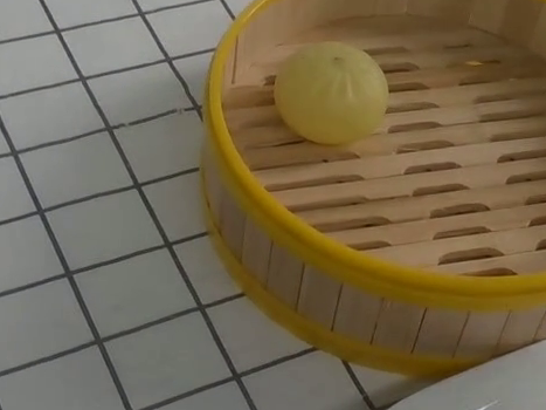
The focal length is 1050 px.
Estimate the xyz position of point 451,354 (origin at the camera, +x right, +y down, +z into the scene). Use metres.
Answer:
(0.078, 0.065, 0.454)

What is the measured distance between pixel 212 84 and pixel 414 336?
5.73 inches

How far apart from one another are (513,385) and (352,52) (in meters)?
0.179

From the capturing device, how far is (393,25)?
57.7 cm

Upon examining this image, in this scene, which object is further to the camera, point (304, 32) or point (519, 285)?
point (304, 32)

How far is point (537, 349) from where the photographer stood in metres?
0.458

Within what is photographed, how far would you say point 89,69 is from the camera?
581 millimetres

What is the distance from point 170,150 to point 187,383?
0.455ft

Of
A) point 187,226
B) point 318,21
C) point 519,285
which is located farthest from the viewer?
point 318,21

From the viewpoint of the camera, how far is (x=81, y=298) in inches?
19.08

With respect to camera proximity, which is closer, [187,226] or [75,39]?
[187,226]

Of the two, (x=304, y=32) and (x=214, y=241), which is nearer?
(x=214, y=241)

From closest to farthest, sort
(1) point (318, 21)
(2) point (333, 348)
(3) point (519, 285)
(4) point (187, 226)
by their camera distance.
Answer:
(3) point (519, 285)
(2) point (333, 348)
(4) point (187, 226)
(1) point (318, 21)

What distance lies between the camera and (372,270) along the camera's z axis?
16.80 inches

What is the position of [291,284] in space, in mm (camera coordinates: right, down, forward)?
(8, 34, 455)

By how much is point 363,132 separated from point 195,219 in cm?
9.2

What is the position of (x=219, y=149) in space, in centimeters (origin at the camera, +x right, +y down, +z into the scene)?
(-2.4, -2.4, 46.9)

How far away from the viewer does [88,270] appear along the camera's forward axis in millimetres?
495

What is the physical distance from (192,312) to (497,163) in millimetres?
169

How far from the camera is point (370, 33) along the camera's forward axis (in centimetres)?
57.4

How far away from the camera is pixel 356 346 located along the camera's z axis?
0.460 meters

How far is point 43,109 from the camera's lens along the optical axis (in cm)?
55.9

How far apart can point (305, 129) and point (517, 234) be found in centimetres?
11.2
